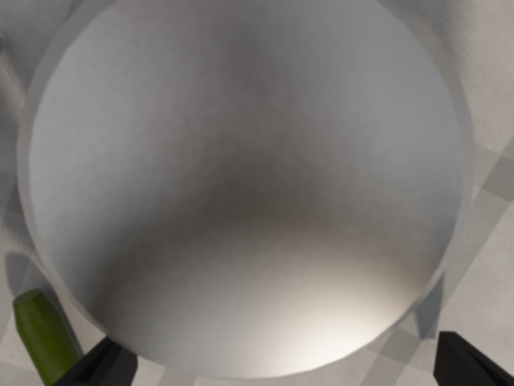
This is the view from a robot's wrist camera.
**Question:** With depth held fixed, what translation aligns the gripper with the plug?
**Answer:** 2.5 inches left and 0.3 inches up to line up with the plug.

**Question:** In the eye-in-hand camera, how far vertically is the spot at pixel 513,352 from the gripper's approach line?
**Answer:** It's 0.2 inches down.

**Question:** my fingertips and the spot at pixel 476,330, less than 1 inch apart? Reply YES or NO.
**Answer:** NO

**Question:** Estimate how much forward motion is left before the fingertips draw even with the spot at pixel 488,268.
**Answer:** 0.2 inches forward.

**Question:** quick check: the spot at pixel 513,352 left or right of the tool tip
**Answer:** Pretty sure it's right.

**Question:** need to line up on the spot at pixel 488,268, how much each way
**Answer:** Jog 2.2 inches right and 0.8 inches up.

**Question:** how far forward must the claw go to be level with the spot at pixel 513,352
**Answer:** Estimated 0.3 inches.

